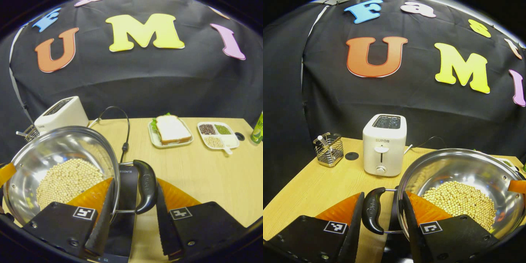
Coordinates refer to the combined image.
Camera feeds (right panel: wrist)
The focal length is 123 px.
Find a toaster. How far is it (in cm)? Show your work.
Position in the image: (384, 144)
Endpoints: (363, 143), (405, 147)
Size in pixels = √((405 − 363)² + (147 − 143)²) = 42 px
True size ≈ 11.5 cm
Distance = focal length × true size / size in pixels = 123 × 11.5 / 42 = 33.7 cm
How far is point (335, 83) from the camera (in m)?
0.541
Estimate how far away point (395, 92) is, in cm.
55.5
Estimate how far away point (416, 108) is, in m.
0.581
